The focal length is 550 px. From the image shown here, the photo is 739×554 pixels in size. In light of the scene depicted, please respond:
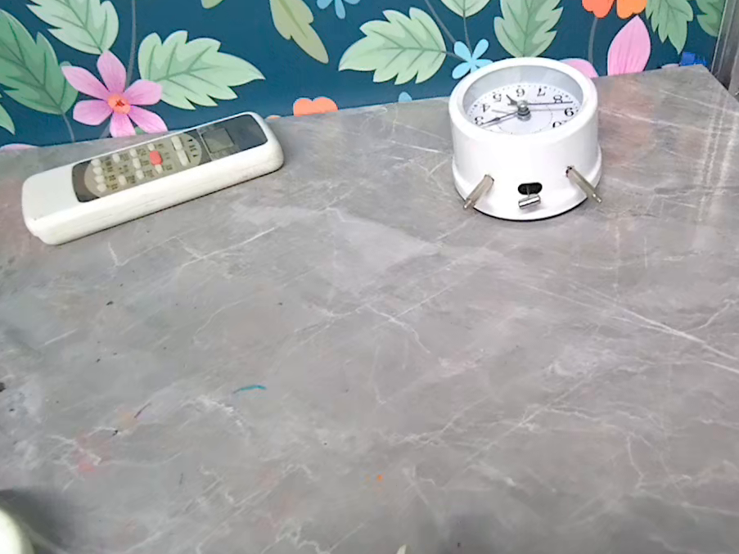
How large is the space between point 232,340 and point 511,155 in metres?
0.157

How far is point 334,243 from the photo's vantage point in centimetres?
31.7

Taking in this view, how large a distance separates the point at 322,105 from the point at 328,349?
0.257 metres

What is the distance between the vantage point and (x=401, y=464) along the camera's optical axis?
208 millimetres

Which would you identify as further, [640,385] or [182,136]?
[182,136]

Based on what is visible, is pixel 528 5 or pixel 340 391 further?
pixel 528 5

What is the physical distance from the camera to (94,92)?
470 millimetres

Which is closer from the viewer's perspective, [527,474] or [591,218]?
[527,474]

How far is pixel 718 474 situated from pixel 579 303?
0.097 m

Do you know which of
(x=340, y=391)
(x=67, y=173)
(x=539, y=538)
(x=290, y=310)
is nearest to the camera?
(x=539, y=538)

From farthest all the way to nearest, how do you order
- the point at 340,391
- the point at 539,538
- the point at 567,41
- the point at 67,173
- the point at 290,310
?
the point at 567,41 > the point at 67,173 > the point at 290,310 > the point at 340,391 > the point at 539,538

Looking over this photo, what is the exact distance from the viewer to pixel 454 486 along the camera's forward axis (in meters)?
0.196

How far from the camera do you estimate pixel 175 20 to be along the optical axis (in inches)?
17.24

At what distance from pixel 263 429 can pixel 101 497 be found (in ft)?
0.192

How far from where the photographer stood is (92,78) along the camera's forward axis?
46.4 cm

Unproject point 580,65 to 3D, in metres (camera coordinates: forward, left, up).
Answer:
(0.436, -0.171, 0.161)

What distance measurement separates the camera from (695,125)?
1.092 feet

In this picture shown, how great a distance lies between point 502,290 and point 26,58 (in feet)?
1.203

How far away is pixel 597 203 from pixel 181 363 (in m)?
0.222

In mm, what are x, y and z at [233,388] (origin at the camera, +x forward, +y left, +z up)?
(256, 54, -46)

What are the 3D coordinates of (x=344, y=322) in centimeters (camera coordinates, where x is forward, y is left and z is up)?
(27.1, 0.9, -2.1)

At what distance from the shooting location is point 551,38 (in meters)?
0.425

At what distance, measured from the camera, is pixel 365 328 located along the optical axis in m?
0.265
